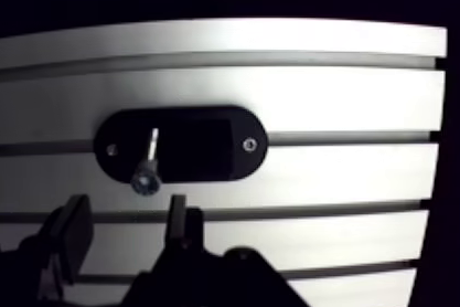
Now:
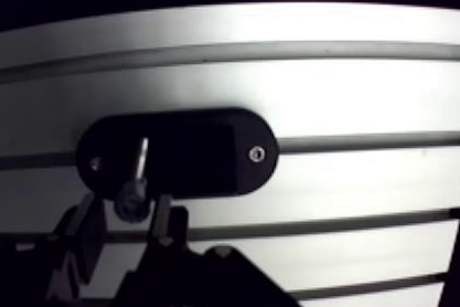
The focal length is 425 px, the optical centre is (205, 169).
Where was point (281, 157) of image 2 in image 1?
[270, 148]
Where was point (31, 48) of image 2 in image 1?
[58, 48]
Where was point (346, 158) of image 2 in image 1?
[326, 151]
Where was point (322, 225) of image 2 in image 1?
[305, 211]
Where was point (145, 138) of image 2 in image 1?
[155, 128]
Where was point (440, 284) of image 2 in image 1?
[413, 270]
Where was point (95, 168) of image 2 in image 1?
[111, 154]
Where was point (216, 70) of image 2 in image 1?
[216, 73]
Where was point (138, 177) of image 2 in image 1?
[150, 158]
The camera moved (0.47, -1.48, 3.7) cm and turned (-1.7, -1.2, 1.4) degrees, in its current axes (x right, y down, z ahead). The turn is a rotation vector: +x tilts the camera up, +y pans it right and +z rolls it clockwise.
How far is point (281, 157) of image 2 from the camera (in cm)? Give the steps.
In image 1: (270, 148)
Lens distortion: small
With the camera's turn undone = (270, 148) rotated by (1.7, 1.2, -1.4) degrees = (279, 134)
Parallax in y = 134 - 157 = -23 px
Pixels from centre = 134 - 169 = -35 px
Depth = (focal length * move down - pixels from centre * move ahead) / parallax = (425 * (-1.48) - (-35) * 3.7) / (-23) = (-629 - (-129.5)) / (-23) = -499.5 / (-23) = 21.7 cm
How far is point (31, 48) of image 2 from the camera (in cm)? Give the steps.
In image 1: (58, 48)
Lens distortion: too large to triangulate
Estimated depth ≈ 20.2 cm
